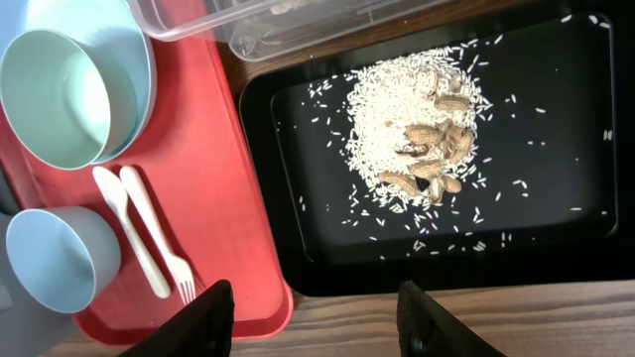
> The black tray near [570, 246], left or right of the fingertips, and how much? [cm] Tell me briefly.
Best guess: 19.7 cm right.
> Please estimate how far the black tray lies ahead of the gripper tips along its pointing axis. [cm] Tell me briefly.
Looks like 13.2 cm.
> Tell me how much farther the gripper must advance to line up with the plate near [95, 21]. [cm] Tell me briefly.
25.6 cm in the pointing direction.
> Is the plate near [95, 21] positioned to the left or right of the gripper in this frame? Tell me briefly.
Going by the photo, left.
> In the wrist camera's image, what's the vertical gap between the plate near [95, 21] and the gripper's pointing direction? [cm] Answer in a sentence.
I'd say 8.0 cm up.
